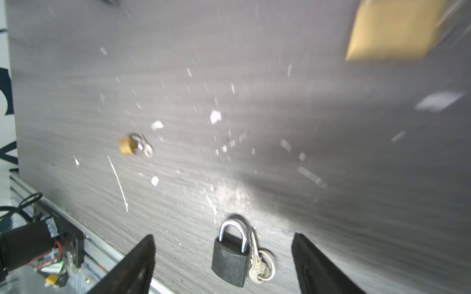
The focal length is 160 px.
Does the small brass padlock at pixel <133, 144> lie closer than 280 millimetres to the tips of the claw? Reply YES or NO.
YES
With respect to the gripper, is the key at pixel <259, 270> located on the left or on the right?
right
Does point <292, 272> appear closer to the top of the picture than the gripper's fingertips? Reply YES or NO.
NO
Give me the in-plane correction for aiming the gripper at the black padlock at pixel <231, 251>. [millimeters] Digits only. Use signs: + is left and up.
[-7, -49]
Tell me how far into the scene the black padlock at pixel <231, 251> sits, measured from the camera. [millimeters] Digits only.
140
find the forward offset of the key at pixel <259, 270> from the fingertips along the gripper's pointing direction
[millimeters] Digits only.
20
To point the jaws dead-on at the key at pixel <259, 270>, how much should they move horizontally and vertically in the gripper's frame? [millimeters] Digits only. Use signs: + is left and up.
[-31, -63]
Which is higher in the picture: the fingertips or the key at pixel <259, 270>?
the fingertips
